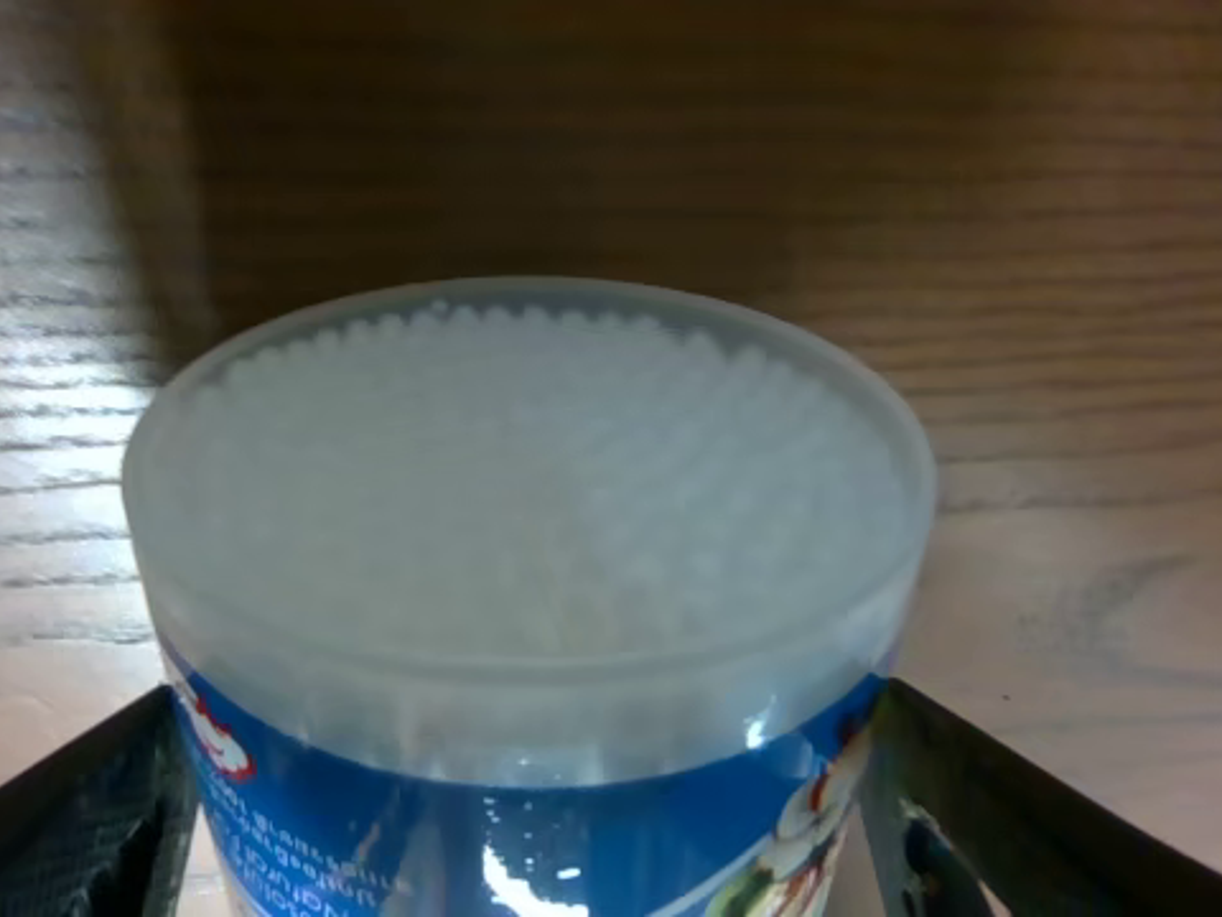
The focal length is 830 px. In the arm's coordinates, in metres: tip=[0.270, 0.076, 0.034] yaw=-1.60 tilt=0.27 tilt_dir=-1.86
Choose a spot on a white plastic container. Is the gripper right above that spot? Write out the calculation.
White plastic container: pixel (563, 793)
Where the gripper would land: (441, 534)
Offset right in the picture ≈ -0.001 m
Offset up in the picture ≈ 0.018 m, ignoring height (the point only appears below the landing spot because of the viewpoint)
Picture right, in the arm's axes = (cos(yaw), sin(yaw)) = (cos(-1.60), sin(-1.60)) = (-0.029, -1.000)
Picture up, in the arm's axes = (-sin(yaw), cos(yaw)) = (1.000, -0.029)
Move = offset right · picture right + offset up · picture up = -0.001 · (-0.029, -1.000) + 0.018 · (1.000, -0.029) = (0.018, 0.000) m
Goal = tip + move = (0.270, 0.076) + (0.018, 0.000) = (0.288, 0.076) m
Distance to move = √(0.018² + 0.000²) = 0.018 m
Lined up (within 0.02 m)? 0.018 < 0.02, so yes
